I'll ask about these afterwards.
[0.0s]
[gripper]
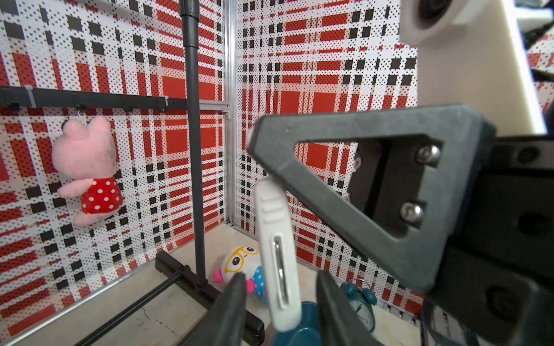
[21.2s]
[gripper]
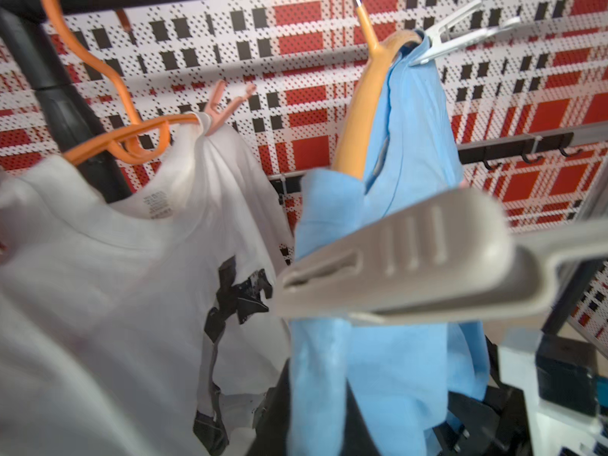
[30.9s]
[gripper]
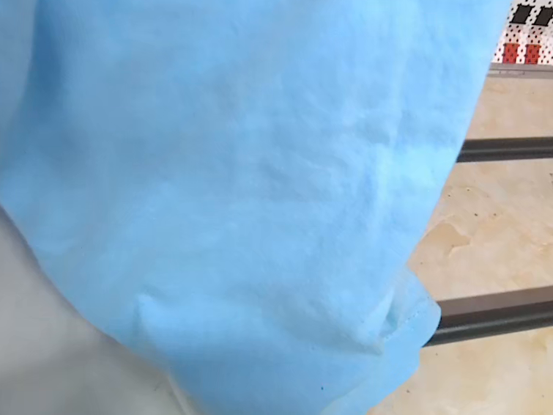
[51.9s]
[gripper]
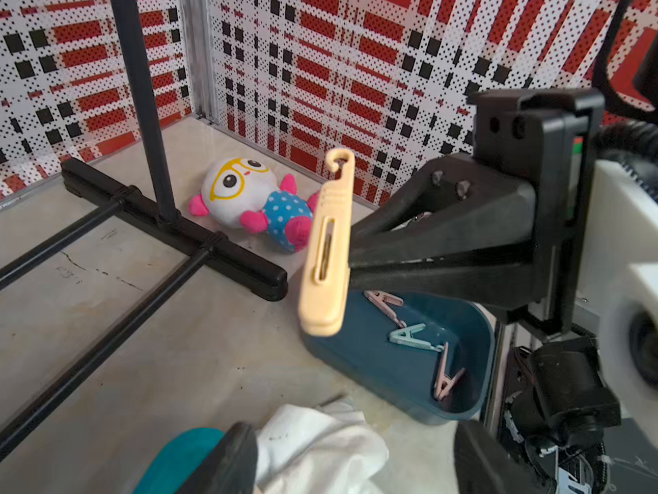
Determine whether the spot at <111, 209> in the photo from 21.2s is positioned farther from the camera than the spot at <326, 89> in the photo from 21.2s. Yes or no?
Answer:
No
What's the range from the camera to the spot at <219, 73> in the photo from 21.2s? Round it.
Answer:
40 cm
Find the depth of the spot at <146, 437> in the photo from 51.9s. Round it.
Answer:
37 cm
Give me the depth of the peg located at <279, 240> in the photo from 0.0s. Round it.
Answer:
7 cm
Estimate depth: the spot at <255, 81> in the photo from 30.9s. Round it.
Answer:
12 cm
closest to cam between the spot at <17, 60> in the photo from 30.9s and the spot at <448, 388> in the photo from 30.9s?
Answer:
The spot at <17, 60> in the photo from 30.9s
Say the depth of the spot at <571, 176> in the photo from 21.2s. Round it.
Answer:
57 cm
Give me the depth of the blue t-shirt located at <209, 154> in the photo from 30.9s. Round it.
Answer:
13 cm
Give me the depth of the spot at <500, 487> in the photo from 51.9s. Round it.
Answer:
6 cm
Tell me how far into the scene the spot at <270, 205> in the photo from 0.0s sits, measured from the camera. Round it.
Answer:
7 cm
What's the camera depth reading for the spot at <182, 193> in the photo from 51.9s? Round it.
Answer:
60 cm
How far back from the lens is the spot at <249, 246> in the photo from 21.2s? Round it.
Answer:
35 cm
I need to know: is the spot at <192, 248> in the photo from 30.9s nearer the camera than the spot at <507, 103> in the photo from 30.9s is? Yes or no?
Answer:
Yes
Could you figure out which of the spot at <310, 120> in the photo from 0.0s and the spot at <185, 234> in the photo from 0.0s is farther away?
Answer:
The spot at <185, 234> in the photo from 0.0s
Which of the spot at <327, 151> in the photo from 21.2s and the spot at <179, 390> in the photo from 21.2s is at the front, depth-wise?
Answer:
The spot at <179, 390> in the photo from 21.2s
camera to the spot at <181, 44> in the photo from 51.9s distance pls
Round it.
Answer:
70 cm
